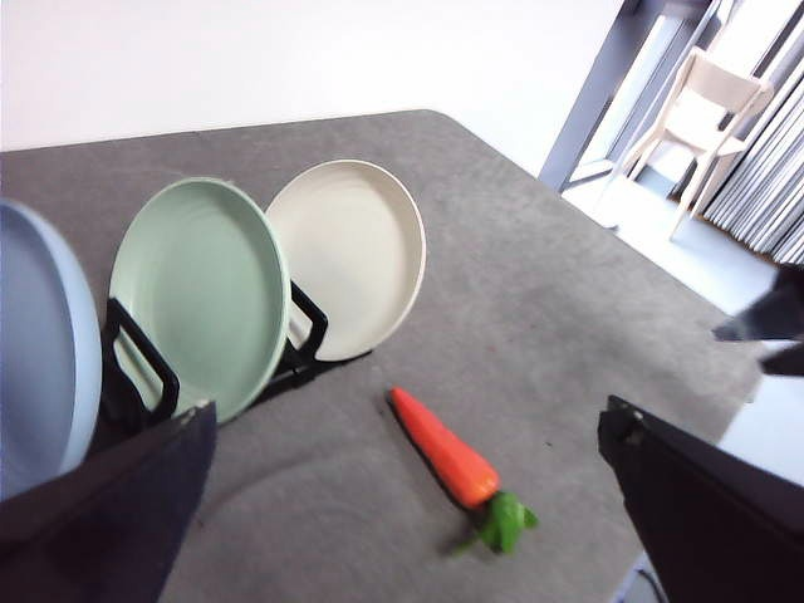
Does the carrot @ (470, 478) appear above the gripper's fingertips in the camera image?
no

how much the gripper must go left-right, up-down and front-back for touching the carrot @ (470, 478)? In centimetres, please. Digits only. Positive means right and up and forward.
[+5.0, -23.4, +28.2]

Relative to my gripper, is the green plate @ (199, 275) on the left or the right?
left

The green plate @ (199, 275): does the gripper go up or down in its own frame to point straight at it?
down

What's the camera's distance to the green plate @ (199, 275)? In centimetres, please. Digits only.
49.5

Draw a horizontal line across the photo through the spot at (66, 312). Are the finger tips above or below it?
below

